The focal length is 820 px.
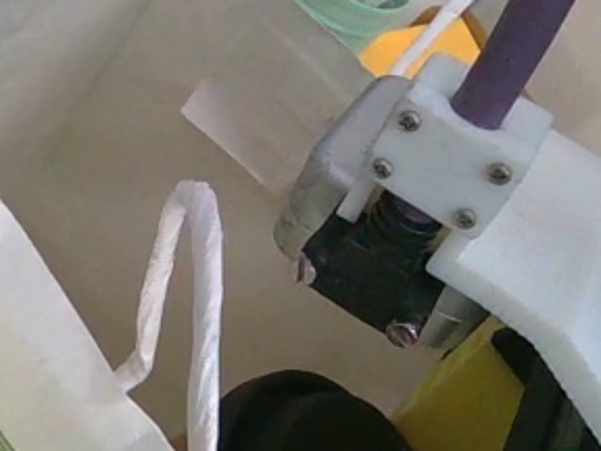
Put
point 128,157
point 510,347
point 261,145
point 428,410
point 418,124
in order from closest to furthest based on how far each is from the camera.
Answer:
point 418,124
point 510,347
point 428,410
point 261,145
point 128,157

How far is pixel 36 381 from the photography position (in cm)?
14.6

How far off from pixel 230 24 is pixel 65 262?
144mm

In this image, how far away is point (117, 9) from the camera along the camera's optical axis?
0.240 meters

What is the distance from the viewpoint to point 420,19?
0.758m

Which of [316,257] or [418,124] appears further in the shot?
[316,257]

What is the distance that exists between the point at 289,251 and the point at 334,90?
108mm

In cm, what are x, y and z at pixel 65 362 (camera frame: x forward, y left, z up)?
(14.4, 4.2, -2.5)

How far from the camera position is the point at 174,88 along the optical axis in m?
0.267

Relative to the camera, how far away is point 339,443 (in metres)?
0.217

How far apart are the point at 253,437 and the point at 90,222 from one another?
0.486 feet

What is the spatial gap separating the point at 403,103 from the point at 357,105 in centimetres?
2.5

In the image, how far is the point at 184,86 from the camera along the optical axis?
0.265m

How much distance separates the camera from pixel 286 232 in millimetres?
146

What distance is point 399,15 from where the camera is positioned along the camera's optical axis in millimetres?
499

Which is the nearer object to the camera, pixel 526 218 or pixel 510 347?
pixel 526 218

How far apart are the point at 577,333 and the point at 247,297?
0.620 ft

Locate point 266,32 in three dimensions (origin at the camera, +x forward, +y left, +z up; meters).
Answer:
(0.245, 0.011, 0.056)

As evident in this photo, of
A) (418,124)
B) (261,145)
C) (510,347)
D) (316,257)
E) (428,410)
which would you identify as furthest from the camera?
(261,145)

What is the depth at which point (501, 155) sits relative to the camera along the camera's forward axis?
119 mm

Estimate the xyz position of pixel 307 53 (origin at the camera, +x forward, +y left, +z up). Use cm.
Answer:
(24.3, -0.1, 4.9)

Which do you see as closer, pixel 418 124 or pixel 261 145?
pixel 418 124
